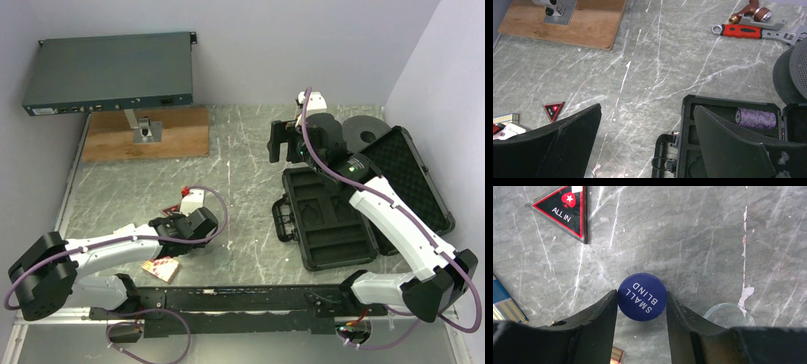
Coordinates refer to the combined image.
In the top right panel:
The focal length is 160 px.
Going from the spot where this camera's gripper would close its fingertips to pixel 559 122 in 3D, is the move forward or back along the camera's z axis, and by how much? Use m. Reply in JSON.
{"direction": "back", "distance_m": 0.049}

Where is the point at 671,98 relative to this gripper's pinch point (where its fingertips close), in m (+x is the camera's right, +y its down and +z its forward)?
(0.057, 0.008, 0.287)

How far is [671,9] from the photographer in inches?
19.99

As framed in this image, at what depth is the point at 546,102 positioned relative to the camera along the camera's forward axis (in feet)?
1.592

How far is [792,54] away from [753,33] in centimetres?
11.8

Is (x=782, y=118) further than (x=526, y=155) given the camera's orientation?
Yes

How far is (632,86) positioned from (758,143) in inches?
16.15

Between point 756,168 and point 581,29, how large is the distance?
22.88 inches

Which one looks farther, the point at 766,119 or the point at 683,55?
the point at 683,55

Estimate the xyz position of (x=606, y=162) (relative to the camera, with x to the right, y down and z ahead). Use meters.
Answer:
(-0.122, 0.193, 0.417)

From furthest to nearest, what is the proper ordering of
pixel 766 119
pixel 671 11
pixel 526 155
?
1. pixel 671 11
2. pixel 766 119
3. pixel 526 155

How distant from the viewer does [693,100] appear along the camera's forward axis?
375 mm

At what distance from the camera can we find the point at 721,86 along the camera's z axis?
16.78 inches

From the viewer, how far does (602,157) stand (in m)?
0.422

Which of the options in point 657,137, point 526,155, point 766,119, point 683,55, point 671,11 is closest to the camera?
point 526,155

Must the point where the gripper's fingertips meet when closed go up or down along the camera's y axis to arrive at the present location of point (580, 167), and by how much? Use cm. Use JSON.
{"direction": "down", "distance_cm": 3.6}

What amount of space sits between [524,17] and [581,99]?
0.389 metres

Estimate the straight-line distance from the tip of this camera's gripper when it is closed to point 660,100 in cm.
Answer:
29.1

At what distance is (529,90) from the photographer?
1.652 ft

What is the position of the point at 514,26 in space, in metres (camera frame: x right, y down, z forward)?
(-0.491, -0.219, 0.564)

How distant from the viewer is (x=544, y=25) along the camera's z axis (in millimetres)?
546

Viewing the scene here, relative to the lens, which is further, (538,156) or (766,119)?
(766,119)

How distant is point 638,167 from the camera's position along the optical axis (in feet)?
1.323

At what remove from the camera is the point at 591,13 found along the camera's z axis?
0.533 m

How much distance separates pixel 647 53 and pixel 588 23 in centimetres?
22.6

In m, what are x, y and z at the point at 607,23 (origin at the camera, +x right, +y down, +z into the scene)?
(-0.144, -0.208, 0.513)

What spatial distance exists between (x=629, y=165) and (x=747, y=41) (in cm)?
46.1
